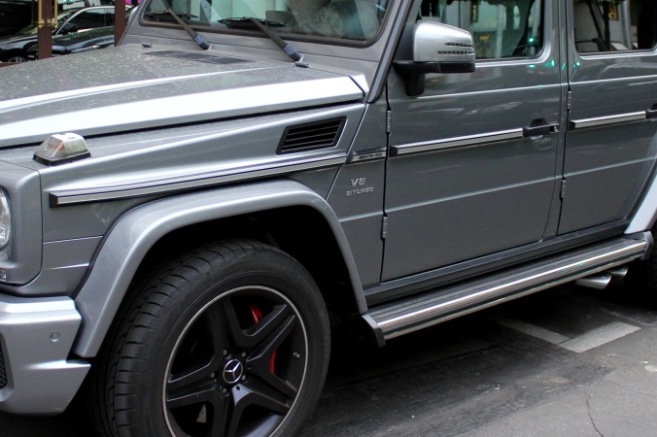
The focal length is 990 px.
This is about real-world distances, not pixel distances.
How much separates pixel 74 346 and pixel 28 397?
0.19 m

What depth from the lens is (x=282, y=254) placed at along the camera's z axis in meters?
3.37

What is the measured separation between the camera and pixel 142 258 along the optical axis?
300cm

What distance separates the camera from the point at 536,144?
14.3ft

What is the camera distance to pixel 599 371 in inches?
184

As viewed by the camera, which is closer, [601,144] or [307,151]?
[307,151]

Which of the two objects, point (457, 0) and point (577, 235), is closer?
point (457, 0)

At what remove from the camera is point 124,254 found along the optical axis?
292cm

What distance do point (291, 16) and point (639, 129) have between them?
1944 millimetres

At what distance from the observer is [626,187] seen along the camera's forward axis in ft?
16.2

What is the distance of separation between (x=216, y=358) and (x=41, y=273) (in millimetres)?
674

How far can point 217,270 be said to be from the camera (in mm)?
3150

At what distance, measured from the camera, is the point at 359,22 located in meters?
3.80

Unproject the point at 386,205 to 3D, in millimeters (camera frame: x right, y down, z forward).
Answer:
(219, -51, 3759)

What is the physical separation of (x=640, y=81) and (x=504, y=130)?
1.06m

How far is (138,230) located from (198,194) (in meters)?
0.29

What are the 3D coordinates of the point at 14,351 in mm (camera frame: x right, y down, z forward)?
(-907, 381, 2849)

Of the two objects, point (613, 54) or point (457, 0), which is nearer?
point (457, 0)

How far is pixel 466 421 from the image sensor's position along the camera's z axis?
4.09 metres

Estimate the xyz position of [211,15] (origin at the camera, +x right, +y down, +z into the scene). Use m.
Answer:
(-0.52, -0.90, 4.28)

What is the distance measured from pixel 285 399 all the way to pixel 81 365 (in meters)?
0.85
